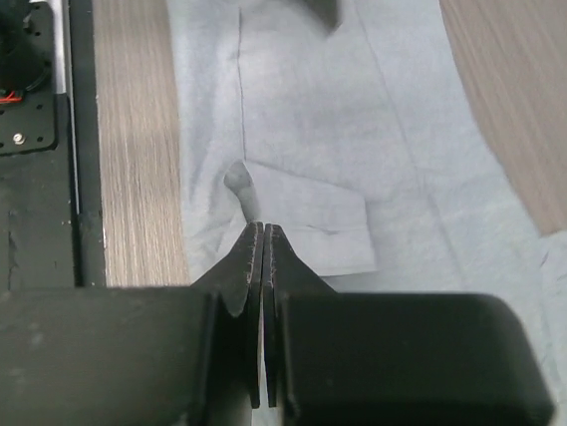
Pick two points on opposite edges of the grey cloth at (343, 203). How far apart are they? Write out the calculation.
True size ~ 37.1 cm
Opposite edges: (182, 207), (518, 199)
Apparent size = sqrt((518 - 182)**2 + (207 - 199)**2) = 336 px
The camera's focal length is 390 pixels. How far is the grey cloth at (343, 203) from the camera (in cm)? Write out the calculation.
Distance from the camera = focal length * true size / apparent size = 390 * 37.1 / 336 = 43.1 cm
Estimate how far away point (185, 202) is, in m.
0.407
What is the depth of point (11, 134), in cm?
41.6
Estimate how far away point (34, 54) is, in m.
0.412
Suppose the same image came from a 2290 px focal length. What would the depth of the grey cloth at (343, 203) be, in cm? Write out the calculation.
Distance from the camera = focal length * true size / apparent size = 2290 * 37.1 / 336 = 252.9 cm
